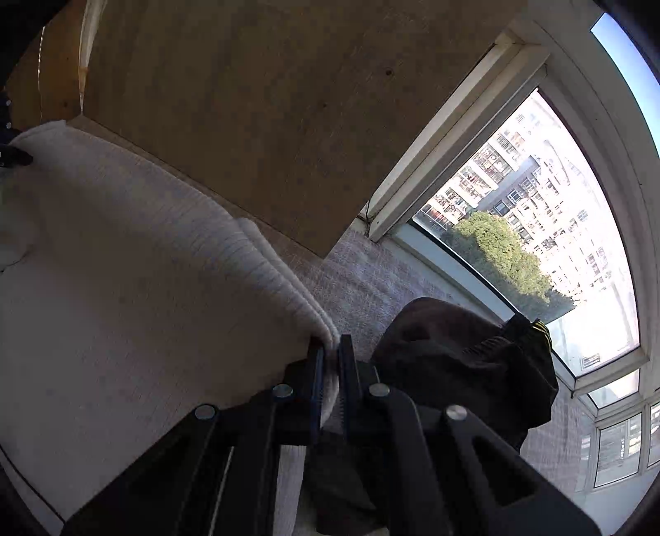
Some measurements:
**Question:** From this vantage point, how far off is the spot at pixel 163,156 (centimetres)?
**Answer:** Roughly 26 cm from the viewpoint.

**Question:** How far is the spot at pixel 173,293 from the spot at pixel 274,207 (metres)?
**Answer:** Roughly 0.16 m.

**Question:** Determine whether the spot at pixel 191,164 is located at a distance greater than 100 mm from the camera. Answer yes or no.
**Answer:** yes

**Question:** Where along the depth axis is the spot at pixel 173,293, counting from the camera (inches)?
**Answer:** Approximately 5 in.

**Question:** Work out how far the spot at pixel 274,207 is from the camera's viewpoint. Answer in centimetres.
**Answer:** Looks like 26 cm.

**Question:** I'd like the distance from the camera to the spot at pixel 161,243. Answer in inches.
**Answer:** 4 in.

